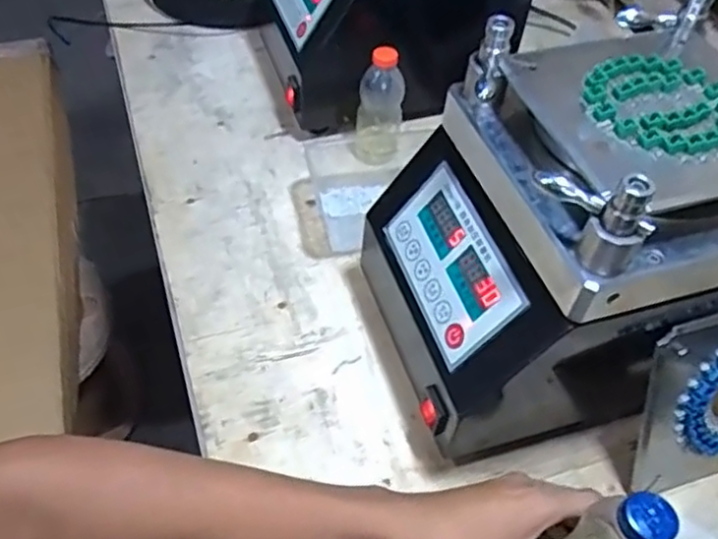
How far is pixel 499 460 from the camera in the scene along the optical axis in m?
0.601

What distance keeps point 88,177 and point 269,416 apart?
4.829 ft

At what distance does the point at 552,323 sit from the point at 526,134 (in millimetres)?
153

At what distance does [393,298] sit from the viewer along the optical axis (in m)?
0.699

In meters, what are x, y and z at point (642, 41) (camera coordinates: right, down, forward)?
(0.229, -0.185, 0.561)

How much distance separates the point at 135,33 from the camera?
100.3 cm

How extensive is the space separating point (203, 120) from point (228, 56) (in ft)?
0.457

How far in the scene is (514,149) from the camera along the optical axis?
0.514 meters

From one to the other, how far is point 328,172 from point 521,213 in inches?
14.61

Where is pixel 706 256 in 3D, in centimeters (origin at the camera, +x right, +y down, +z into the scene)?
(22.6, -0.9, 45.8)

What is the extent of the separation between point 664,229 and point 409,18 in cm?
44.9

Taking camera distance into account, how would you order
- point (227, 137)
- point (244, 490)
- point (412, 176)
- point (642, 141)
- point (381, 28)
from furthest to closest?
point (227, 137)
point (381, 28)
point (412, 176)
point (642, 141)
point (244, 490)

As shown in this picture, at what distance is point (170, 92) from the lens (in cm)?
92.4

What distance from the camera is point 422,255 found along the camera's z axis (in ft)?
1.884

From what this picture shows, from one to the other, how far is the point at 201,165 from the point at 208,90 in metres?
0.142

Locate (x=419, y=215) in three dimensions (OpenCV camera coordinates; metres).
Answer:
(0.051, -0.046, 0.585)

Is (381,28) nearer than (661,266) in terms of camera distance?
No

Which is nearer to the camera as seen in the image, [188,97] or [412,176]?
[412,176]

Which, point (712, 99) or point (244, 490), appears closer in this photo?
point (244, 490)

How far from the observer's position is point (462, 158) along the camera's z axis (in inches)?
21.26

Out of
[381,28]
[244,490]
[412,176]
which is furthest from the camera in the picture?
[381,28]

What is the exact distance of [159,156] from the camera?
0.832m

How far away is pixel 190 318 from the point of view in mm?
691
